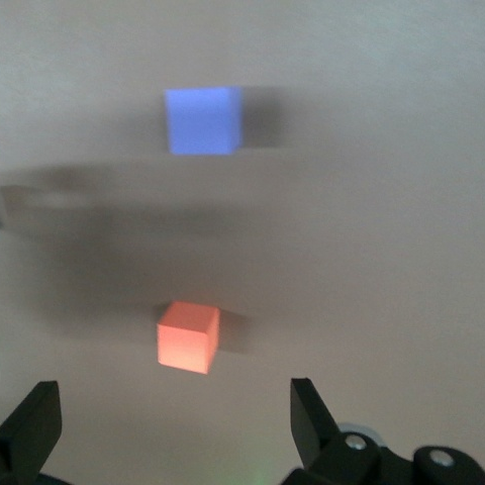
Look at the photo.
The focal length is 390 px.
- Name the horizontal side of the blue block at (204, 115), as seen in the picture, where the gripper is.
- left
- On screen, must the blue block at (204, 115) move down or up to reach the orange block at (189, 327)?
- down
